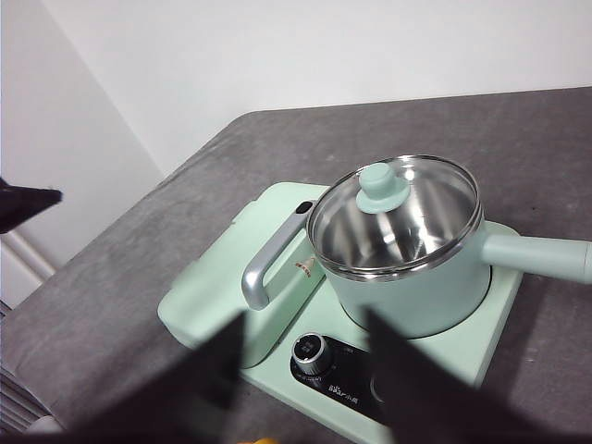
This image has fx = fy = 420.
gripper lateral delta to the lid at column 389, row 227 ... Right: 0.077m
viewer distance to the lid at column 389, row 227 ... 0.374m
